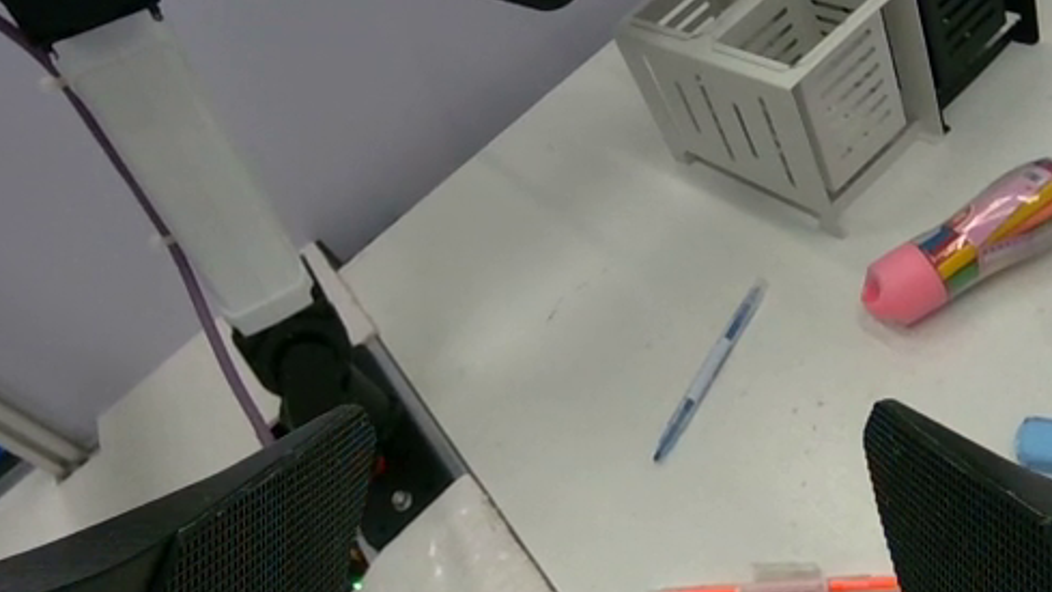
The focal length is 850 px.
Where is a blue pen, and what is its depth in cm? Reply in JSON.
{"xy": [706, 369], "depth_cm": 54.5}
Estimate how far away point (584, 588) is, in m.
0.486
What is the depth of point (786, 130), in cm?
52.2
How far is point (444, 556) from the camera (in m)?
0.535
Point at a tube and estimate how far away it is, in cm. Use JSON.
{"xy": [975, 244], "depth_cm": 47.6}
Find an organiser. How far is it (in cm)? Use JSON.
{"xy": [782, 67], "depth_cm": 49.6}
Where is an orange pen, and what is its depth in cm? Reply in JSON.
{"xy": [771, 586], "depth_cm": 43.3}
